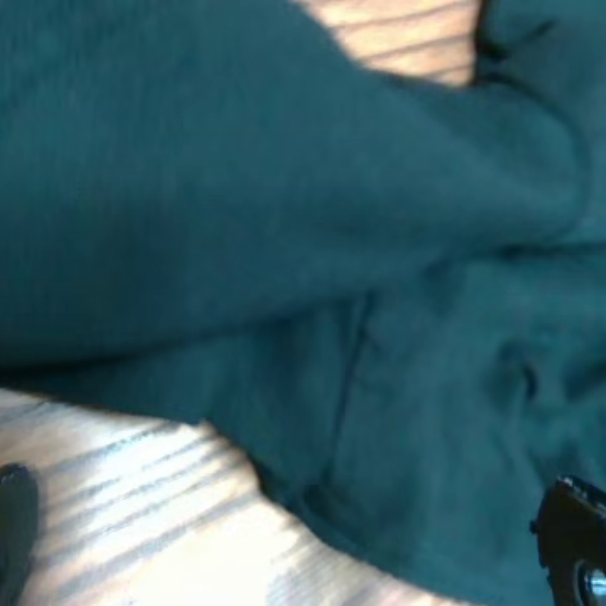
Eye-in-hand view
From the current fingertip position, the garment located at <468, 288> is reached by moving 5.1 centimetres right, 0.7 centimetres up and 7.3 centimetres forward.
